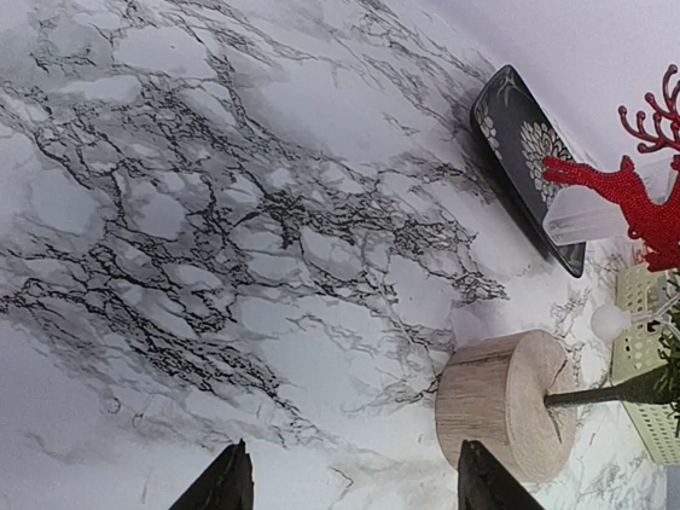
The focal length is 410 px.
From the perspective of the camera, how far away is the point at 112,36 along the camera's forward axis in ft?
0.570

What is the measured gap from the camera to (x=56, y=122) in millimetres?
147

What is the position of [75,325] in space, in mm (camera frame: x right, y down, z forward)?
(-102, 27, 134)

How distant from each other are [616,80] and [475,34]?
0.244 metres

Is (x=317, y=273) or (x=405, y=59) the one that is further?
(x=405, y=59)

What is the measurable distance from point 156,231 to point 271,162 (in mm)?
74

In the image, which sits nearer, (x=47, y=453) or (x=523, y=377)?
(x=47, y=453)

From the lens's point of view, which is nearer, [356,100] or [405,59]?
[356,100]

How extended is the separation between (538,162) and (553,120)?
0.189m

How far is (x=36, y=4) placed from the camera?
0.150 meters

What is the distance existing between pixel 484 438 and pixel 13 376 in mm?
219

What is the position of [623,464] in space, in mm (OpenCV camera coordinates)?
(348, 260, 372)

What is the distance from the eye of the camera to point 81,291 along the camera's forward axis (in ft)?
0.456

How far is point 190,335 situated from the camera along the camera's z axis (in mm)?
160

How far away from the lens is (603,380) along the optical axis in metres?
0.379

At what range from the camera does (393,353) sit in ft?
0.717

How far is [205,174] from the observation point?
18.6 centimetres

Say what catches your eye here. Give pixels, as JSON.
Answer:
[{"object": "red beaded reindeer", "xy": [633, 190]}]
